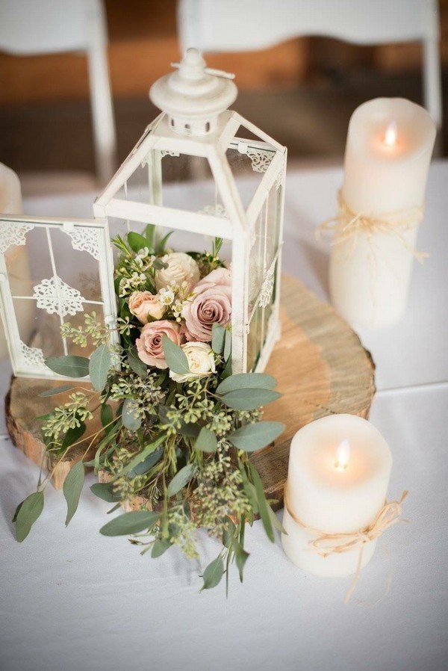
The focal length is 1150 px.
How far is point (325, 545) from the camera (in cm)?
89.3
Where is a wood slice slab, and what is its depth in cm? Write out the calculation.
Pixel: (299, 374)
Edges: (12, 434), (370, 362)
Apparent size = √((370 − 12)² + (434 − 362)²) = 365 px
True size ≈ 33.4 cm
Depth = focal length × true size / apparent size = 1150 × 33.4 / 365 = 105.2 cm
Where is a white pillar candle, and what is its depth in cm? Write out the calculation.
Pixel: (381, 194)
Edges: (366, 324), (397, 98)
Apparent size = √((397 − 366)² + (324 − 98)²) = 228 px
True size ≈ 21.3 cm
Depth = focal length × true size / apparent size = 1150 × 21.3 / 228 = 107.4 cm
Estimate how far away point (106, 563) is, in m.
0.928
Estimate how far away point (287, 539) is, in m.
0.924
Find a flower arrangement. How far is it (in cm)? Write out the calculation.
Pixel: (163, 410)
Edges: (151, 228), (202, 586)
Apparent size = √((202 − 151)² + (586 − 228)²) = 362 px
True size ≈ 29.2 cm
Depth = focal length × true size / apparent size = 1150 × 29.2 / 362 = 92.8 cm
